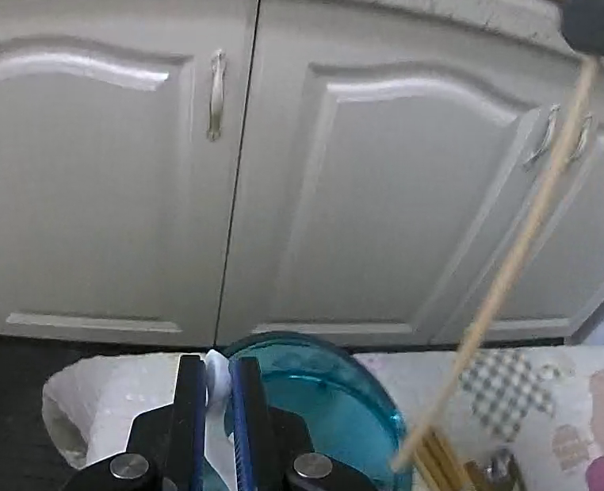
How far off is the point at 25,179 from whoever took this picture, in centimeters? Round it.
About 55 centimeters.
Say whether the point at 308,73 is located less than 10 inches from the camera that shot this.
No.
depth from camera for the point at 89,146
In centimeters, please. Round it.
Depth: 53 centimeters.
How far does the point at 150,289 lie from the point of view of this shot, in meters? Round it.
Somewhere near 0.75 meters.
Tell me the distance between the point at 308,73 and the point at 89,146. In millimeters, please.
Around 269 millimeters, point to point.
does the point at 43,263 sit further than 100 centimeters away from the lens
No.
